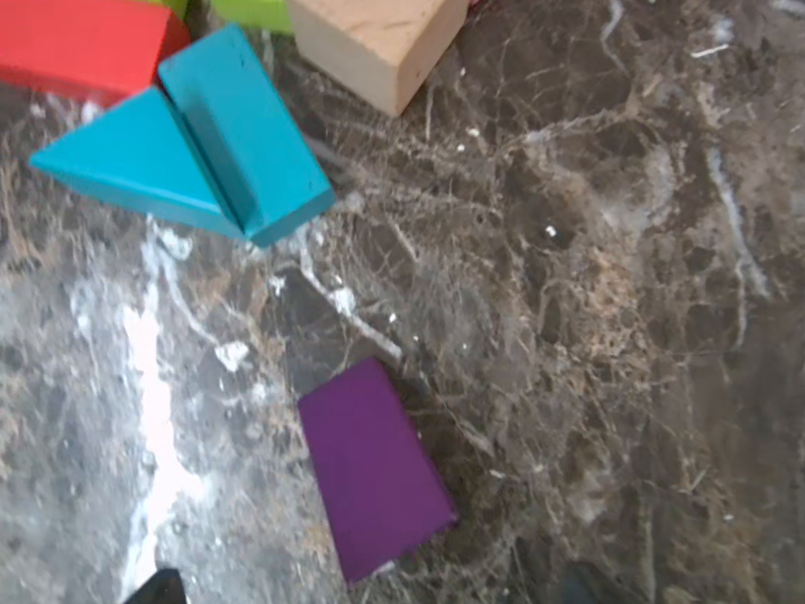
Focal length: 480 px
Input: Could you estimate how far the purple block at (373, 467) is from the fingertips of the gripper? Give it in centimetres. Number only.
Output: 3.0
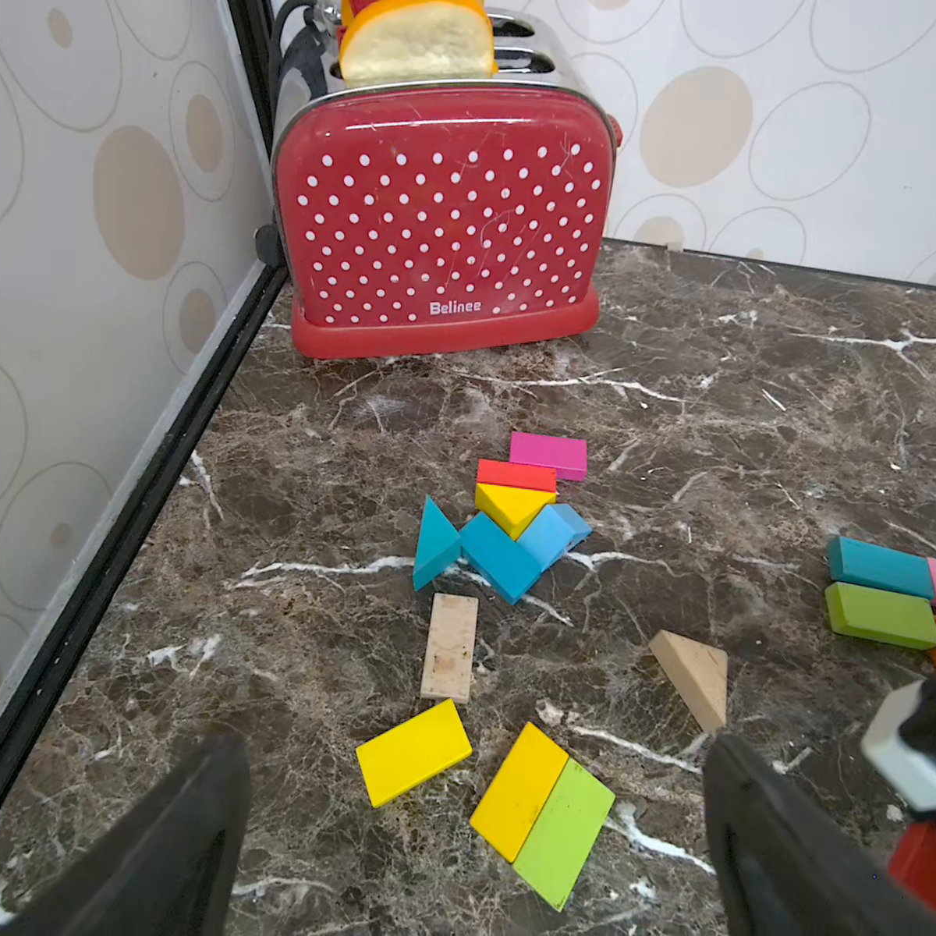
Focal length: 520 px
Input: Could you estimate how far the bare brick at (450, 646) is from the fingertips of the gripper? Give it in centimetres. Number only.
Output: 24.0
